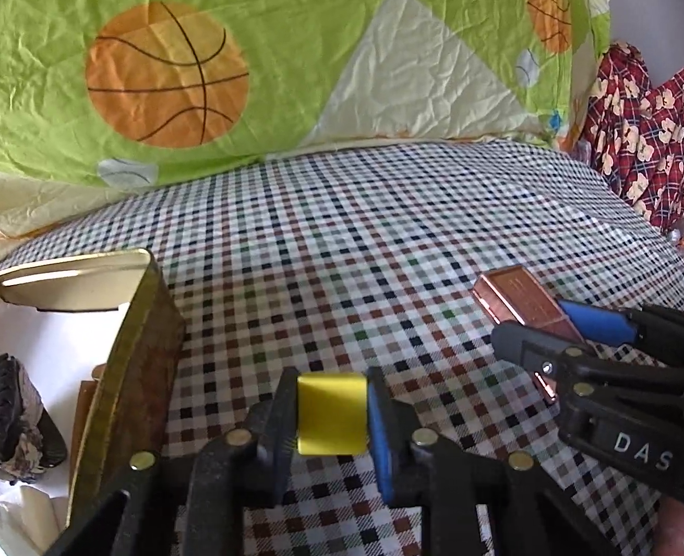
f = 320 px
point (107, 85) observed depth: 19.0 cm
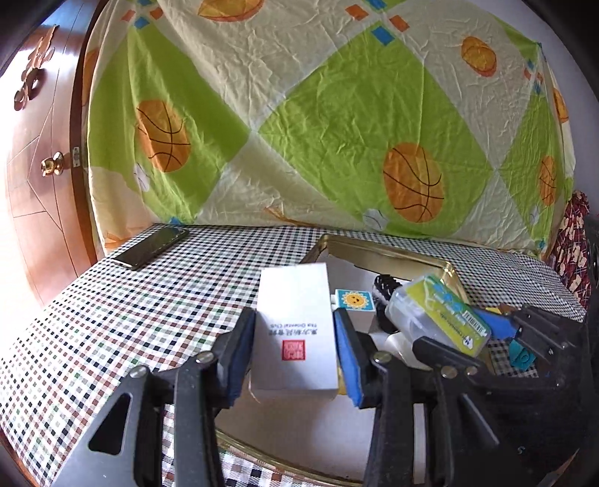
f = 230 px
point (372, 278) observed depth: 31.2 cm
